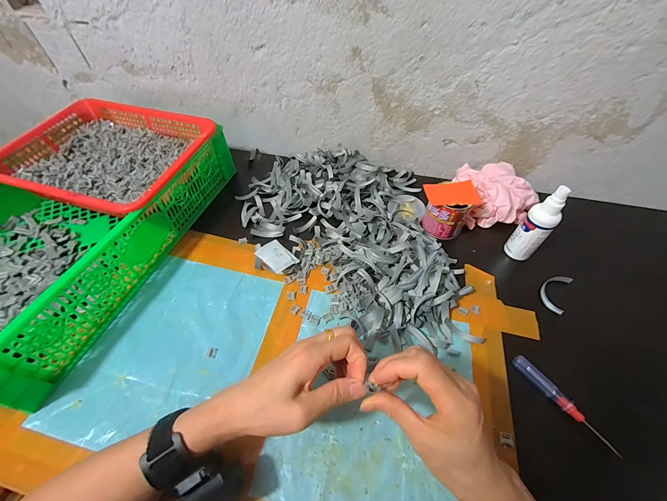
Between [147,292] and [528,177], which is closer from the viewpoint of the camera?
[147,292]

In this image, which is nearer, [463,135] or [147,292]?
[147,292]

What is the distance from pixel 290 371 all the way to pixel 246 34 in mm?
525

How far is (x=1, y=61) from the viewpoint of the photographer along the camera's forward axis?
0.628 metres

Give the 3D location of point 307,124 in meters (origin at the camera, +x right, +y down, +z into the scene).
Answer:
(-0.052, -0.250, 0.579)

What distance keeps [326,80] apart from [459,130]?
0.249 metres

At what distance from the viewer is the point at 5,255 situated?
43.9 cm

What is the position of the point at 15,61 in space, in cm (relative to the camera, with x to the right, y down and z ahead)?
(-68.0, -40.3, 62.5)

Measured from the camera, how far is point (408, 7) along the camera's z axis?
0.407 meters

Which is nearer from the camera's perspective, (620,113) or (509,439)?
(509,439)

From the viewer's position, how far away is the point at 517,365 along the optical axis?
362 mm

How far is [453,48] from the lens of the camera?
43.1cm

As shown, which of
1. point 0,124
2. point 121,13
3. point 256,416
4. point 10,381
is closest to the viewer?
point 256,416

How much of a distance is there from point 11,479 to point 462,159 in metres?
0.741

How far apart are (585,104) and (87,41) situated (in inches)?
34.46

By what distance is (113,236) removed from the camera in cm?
36.7

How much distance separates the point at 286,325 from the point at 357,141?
0.383m

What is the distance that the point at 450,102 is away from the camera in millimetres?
487

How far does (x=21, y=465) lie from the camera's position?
293mm

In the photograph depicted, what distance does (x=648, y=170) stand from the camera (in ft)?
1.626

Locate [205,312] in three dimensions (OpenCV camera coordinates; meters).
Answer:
(-0.178, 0.085, 0.407)

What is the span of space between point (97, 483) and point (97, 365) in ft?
0.548

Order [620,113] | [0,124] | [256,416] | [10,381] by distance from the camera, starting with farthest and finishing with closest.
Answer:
[0,124] → [620,113] → [10,381] → [256,416]
